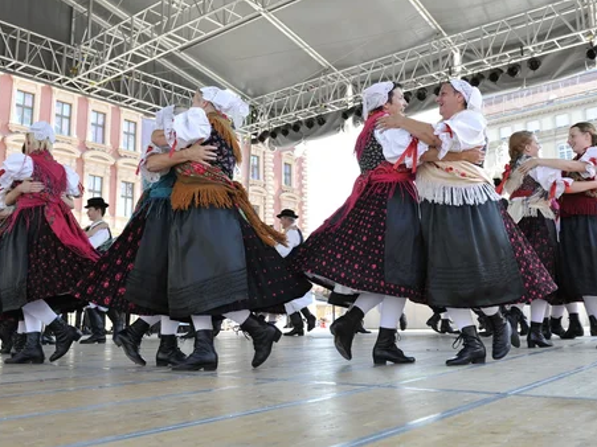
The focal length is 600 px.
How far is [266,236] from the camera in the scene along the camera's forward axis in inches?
109

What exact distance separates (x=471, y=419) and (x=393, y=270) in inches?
57.1

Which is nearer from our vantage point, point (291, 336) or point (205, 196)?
point (205, 196)

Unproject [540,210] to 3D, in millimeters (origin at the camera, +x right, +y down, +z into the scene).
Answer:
(1587, -82, 3853)

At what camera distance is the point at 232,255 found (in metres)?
2.55

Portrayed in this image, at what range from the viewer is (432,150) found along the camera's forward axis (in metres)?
2.75

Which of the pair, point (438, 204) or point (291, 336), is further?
point (291, 336)

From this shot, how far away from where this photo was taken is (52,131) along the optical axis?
3501 millimetres

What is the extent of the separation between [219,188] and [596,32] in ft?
20.5

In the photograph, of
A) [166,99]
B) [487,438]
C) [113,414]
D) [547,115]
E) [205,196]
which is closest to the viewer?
[487,438]

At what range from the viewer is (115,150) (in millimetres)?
19168

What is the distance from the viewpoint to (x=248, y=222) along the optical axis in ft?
9.07

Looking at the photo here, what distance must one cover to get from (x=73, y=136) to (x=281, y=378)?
17473 mm

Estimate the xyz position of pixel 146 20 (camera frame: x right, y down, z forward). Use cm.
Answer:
(-228, -305, 903)

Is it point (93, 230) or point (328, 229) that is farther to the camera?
point (93, 230)

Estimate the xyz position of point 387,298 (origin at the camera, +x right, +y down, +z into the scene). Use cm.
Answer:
(42, 35, 279)

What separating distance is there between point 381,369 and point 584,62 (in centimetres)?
661

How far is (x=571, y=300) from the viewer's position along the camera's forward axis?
12.6 ft

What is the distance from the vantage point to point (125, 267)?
289 cm

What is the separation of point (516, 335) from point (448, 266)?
150 cm

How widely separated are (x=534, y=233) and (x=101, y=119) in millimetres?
17284

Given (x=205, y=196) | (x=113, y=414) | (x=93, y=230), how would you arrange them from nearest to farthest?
(x=113, y=414) < (x=205, y=196) < (x=93, y=230)

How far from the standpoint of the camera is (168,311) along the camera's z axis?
2.73 m
